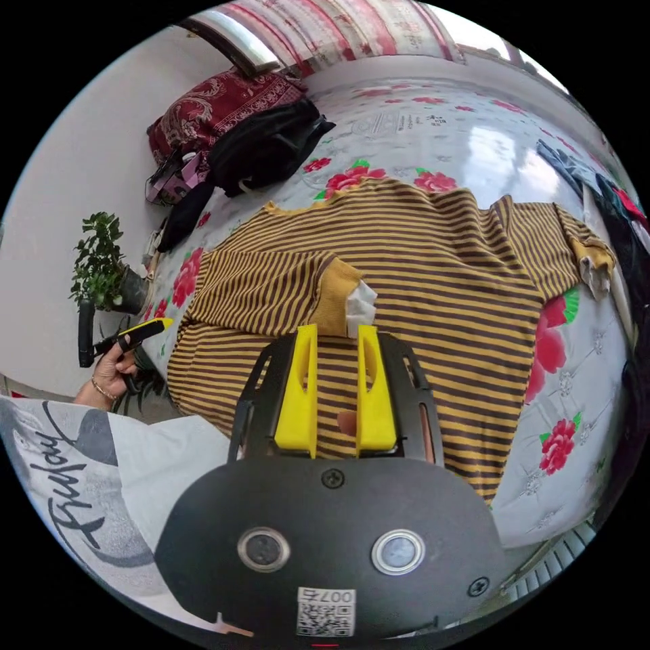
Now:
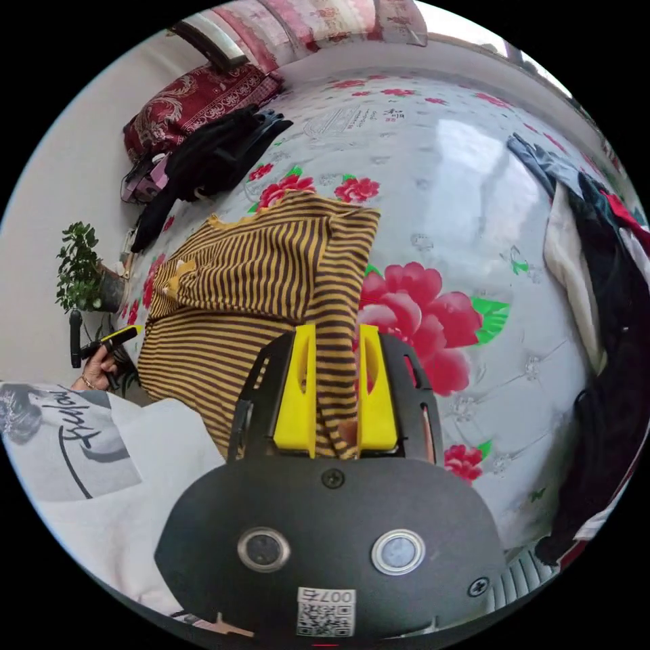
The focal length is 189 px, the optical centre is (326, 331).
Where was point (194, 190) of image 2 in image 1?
[239, 182]
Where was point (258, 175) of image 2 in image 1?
[316, 167]
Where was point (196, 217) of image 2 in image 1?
[241, 209]
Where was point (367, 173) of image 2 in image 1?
[438, 168]
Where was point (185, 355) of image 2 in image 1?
[243, 355]
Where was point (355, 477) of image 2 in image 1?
on the gripper
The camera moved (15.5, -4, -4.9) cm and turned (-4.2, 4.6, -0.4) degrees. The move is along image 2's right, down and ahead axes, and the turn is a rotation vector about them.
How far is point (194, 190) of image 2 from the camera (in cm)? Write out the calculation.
Same point in image 1: (239, 182)
Lens distortion: too large to triangulate
Depth ~ 49.4 cm
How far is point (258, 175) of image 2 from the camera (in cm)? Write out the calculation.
Same point in image 1: (316, 167)
Lens distortion: too large to triangulate
Depth ~ 47.1 cm
